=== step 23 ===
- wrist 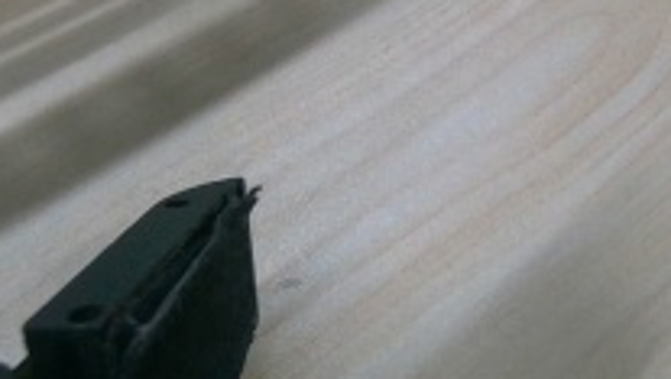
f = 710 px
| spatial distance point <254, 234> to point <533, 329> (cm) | 4.9 |
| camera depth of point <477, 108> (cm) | 13.1 |
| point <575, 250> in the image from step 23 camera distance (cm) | 12.0 |
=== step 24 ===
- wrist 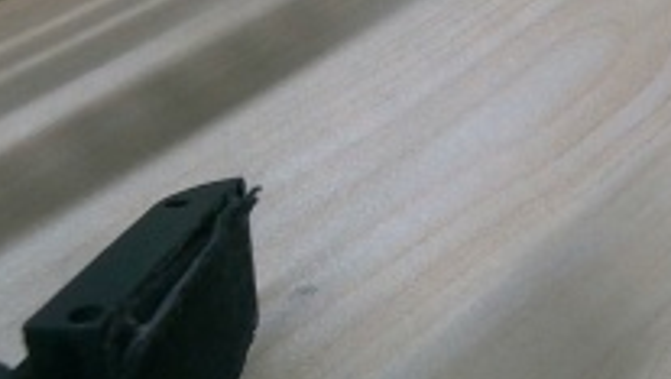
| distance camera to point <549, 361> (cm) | 11.3 |
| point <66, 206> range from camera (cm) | 12.2 |
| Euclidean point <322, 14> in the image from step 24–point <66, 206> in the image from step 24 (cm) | 5.8 |
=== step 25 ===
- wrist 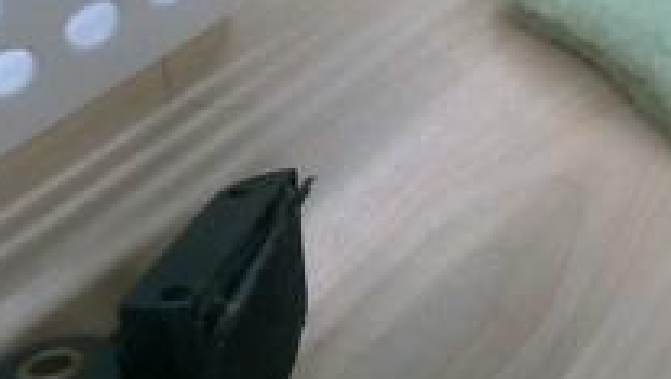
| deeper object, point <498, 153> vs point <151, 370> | point <498, 153> |
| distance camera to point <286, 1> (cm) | 15.3 |
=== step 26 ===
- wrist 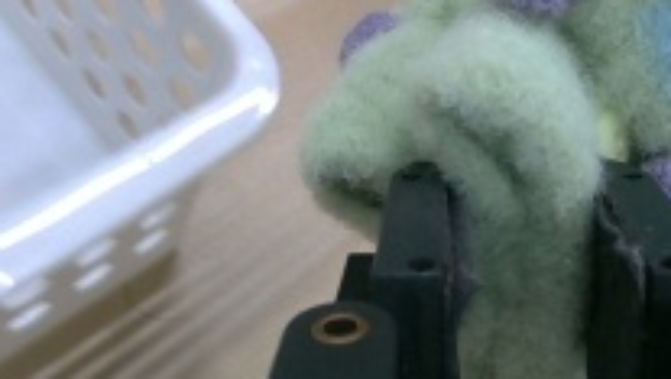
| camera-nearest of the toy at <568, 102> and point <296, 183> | toy at <568, 102> |
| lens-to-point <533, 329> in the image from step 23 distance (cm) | 11.4 |
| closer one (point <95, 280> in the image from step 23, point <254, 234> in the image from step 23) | point <95, 280> in the image from step 23 |
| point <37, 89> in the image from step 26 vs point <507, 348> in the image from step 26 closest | point <507, 348> in the image from step 26 |
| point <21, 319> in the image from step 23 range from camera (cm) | 11.3 |
